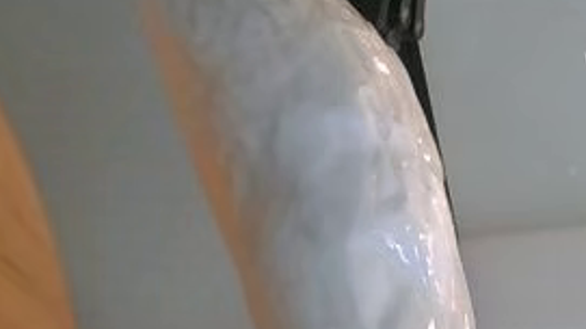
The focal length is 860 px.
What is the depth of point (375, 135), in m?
0.140
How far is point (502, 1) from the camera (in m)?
1.014
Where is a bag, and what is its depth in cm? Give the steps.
Position in the image: (327, 249)
Edges: (231, 255), (443, 180)
Size in pixels = sqrt((443 - 231)^2 + (255 - 180)^2) = 225 px
True size ≈ 3.8 cm
Depth = focal length * true size / size in pixels = 860 * 3.8 / 225 = 14.5 cm
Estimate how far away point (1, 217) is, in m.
0.499
